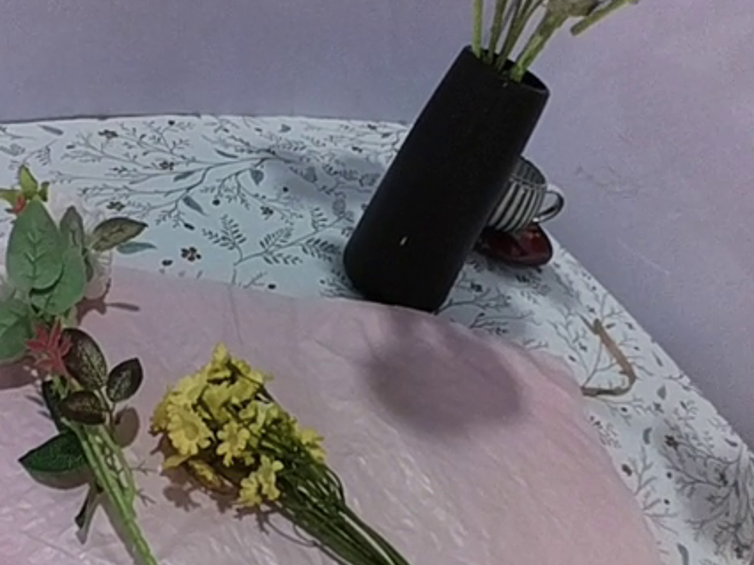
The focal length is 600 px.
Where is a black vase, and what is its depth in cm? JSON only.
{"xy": [418, 229], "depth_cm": 44.1}
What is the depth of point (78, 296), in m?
0.32
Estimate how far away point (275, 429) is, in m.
0.32
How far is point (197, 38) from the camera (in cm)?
54.7
